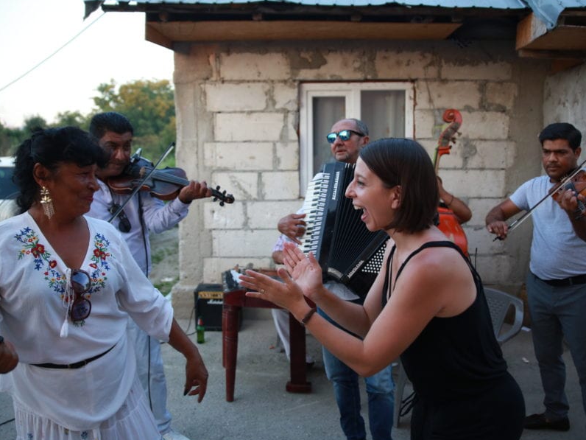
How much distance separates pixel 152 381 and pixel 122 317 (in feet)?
4.08

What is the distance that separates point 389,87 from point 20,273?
4.29m

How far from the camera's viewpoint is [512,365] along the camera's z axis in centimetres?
442

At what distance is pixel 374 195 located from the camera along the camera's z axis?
173 centimetres

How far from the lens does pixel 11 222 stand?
1.82 m

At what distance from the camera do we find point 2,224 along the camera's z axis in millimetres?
1807

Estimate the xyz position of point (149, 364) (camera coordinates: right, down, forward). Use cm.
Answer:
(-90, 90, 312)

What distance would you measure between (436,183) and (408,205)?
0.13 meters

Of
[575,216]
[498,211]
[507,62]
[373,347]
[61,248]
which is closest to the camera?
[373,347]

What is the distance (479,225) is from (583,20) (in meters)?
2.16

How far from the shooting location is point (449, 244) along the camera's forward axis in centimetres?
167

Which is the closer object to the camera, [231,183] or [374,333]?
[374,333]

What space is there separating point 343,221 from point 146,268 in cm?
134

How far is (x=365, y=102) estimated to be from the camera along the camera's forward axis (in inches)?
210

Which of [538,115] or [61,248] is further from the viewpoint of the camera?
[538,115]

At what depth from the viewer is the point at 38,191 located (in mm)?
1896

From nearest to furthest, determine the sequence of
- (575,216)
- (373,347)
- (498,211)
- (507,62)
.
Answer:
(373,347) < (575,216) < (498,211) < (507,62)

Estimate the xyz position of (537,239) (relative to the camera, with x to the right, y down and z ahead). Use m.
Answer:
(1.65, 0.13, 3.29)

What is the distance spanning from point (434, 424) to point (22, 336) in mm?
1504

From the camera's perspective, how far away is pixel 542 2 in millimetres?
3911

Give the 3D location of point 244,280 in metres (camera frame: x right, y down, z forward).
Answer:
(-0.17, 0.22, 1.79)

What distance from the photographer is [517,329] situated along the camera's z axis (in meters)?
3.36

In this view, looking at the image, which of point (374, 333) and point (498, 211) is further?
point (498, 211)
